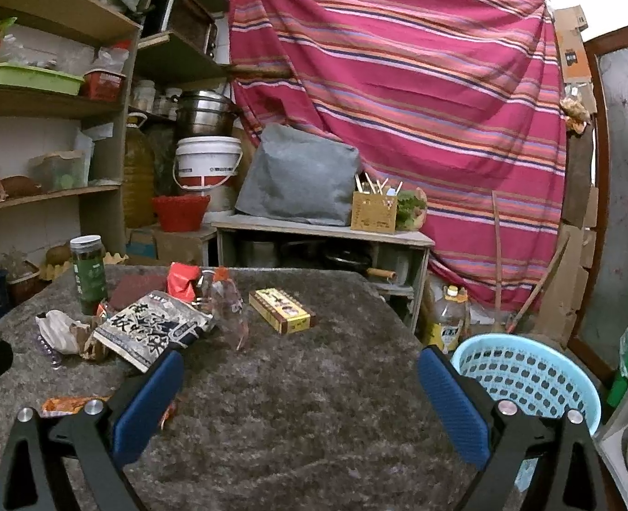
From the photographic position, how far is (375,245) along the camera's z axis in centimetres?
110.4

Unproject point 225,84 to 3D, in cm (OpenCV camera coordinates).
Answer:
(-44.1, -88.5, 122.6)

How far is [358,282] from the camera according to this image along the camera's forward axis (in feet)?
1.961

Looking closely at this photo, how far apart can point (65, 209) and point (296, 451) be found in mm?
1155

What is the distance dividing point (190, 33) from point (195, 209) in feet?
3.047

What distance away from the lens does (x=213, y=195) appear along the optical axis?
3.674 ft

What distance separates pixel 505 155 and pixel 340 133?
87.6 centimetres

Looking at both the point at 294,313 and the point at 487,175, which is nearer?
the point at 294,313

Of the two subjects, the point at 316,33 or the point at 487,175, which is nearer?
the point at 316,33

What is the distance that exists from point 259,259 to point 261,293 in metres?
0.623

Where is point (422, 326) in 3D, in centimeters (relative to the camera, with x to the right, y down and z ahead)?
(50.6, 32.5, 122.6)

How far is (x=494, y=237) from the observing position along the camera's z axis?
1.273 metres

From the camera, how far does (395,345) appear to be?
0.366 meters

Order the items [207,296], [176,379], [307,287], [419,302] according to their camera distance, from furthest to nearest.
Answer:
1. [419,302]
2. [307,287]
3. [207,296]
4. [176,379]

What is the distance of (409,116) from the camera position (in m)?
1.163

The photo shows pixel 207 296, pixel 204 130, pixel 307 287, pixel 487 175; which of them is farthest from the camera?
pixel 487 175

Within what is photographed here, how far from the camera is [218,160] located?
1091mm

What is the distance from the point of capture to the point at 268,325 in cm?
40.9

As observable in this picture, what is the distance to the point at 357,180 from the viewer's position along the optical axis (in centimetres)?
99.0

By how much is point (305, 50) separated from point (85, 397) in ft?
4.779

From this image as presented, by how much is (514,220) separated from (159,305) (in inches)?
62.82

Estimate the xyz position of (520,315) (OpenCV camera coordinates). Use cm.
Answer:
(116.6, 32.4, 126.6)

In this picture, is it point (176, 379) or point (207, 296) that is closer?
point (176, 379)
